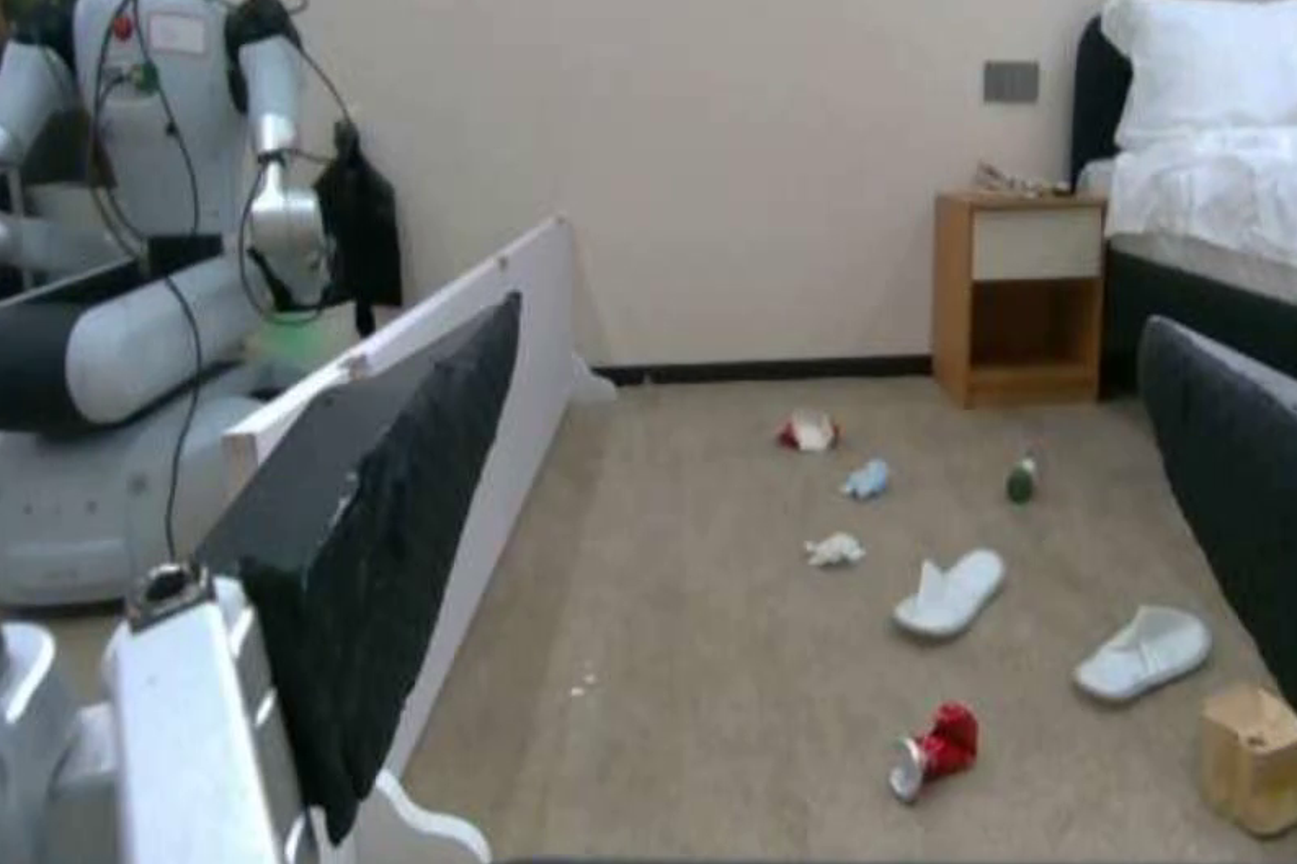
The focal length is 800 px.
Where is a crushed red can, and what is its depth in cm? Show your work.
Pixel: (944, 750)
Edges: (892, 790), (975, 719)
Span in the image = sqrt((975 - 892)^2 + (790 - 719)^2) = 109 px
Physical span: about 13.0 cm
Depth = focal length * physical span / span in the image = 800 * 13.0 / 109 = 95.4 cm
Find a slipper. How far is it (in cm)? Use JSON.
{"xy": [1162, 644], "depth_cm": 119.0}
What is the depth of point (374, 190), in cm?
228.5
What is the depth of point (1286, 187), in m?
1.56
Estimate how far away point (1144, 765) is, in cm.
100.9
